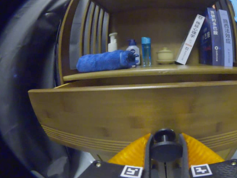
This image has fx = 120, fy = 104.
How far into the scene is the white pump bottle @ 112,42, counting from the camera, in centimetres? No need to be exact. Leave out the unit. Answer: 53
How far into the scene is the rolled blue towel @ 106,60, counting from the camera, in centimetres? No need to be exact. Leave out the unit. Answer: 33
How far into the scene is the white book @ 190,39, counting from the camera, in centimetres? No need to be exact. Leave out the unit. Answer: 34
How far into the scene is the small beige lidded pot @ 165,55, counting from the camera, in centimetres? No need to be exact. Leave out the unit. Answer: 45
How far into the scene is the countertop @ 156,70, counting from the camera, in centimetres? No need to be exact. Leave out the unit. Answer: 24
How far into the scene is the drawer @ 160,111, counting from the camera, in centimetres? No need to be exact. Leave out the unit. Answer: 13
